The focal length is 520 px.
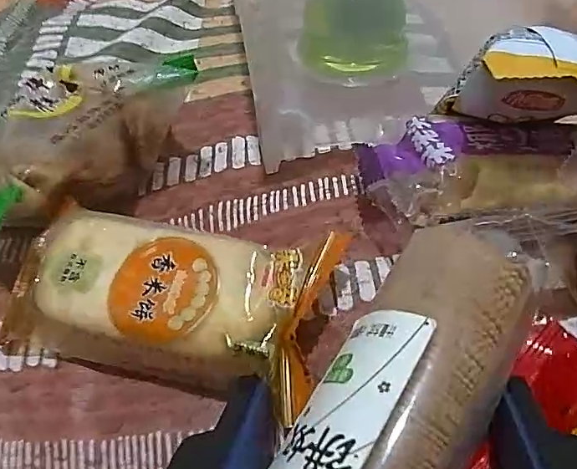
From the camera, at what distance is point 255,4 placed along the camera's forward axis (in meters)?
0.14

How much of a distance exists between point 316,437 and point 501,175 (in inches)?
3.56

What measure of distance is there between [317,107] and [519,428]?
12.1 cm

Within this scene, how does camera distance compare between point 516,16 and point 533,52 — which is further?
point 516,16

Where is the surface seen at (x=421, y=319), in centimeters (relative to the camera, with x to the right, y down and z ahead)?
(2.6, 1.7, 9.9)

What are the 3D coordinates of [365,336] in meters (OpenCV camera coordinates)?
(0.016, 0.021, 0.103)

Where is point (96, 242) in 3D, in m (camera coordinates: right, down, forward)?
(-0.056, 0.002, 0.142)

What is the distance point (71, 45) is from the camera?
24.4cm

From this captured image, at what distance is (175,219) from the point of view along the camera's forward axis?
0.18 metres

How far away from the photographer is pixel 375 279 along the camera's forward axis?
0.15 m

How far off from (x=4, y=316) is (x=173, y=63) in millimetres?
101

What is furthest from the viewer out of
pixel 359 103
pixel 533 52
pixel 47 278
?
pixel 359 103

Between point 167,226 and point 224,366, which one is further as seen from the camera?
point 167,226

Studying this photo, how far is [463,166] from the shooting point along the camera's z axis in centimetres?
13.8

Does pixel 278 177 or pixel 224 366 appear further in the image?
pixel 278 177

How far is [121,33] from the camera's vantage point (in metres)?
0.25

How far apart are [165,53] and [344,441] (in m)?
0.22

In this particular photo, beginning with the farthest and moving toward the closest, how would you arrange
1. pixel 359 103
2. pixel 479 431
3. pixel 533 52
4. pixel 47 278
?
pixel 359 103 → pixel 47 278 → pixel 533 52 → pixel 479 431

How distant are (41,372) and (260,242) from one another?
3.21 inches

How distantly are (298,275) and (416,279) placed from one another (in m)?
0.03

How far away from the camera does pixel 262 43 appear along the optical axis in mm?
146

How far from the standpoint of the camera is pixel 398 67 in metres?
0.16

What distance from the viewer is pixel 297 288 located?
0.13 m
